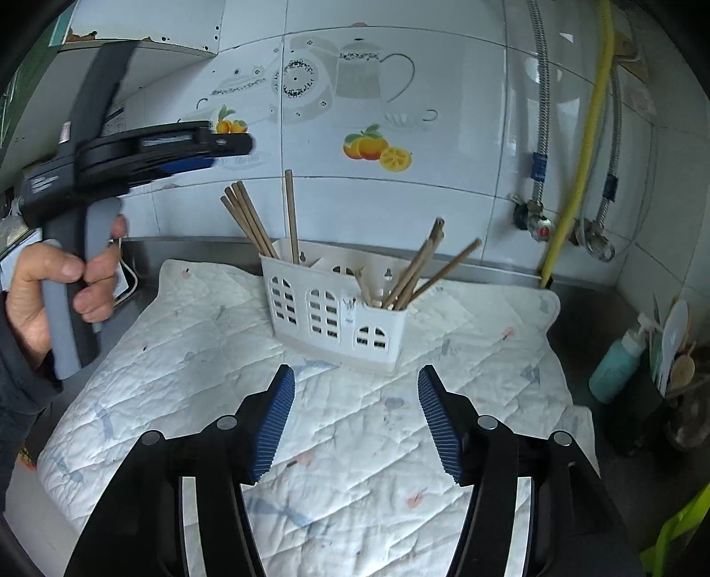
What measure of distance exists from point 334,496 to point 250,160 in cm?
47.6

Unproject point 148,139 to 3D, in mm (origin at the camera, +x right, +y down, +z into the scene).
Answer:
(-110, -87, 95)

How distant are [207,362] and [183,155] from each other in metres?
0.308

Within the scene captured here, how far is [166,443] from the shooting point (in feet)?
0.202

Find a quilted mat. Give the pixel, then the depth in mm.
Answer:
(310, 421), 292 mm

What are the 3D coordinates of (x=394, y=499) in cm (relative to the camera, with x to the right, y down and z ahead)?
(3.9, 19.3, 21.4)

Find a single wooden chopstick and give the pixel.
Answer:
(290, 217)

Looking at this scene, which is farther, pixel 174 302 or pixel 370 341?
pixel 174 302

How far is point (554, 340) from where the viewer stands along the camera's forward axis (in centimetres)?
41.2

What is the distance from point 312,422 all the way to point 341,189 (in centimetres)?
32.6

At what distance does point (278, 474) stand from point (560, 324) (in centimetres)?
51.4

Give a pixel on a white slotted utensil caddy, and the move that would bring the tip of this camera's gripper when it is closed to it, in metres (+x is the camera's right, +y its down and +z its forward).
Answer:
[337,306], offset (-0.021, -0.032, 0.187)

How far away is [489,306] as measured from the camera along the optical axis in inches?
16.01

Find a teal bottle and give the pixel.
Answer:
(619, 359)

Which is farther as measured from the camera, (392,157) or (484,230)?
(484,230)

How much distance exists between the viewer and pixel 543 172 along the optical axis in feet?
0.908

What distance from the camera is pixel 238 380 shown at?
0.332m

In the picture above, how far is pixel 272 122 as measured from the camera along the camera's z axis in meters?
0.340

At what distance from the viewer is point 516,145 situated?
0.296 m

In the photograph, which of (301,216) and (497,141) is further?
(301,216)

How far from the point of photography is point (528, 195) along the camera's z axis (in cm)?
33.1
